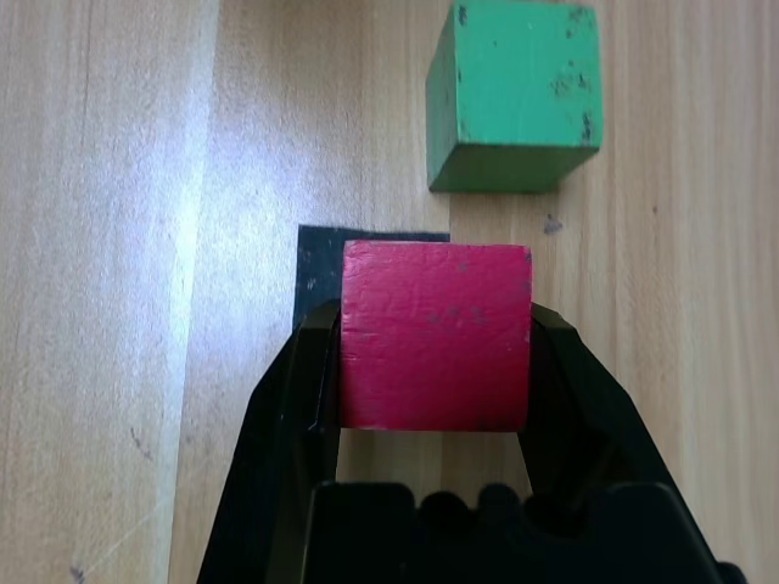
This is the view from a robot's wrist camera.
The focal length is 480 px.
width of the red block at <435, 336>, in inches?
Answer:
around 1.6 inches
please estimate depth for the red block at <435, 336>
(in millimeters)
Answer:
around 104 millimeters
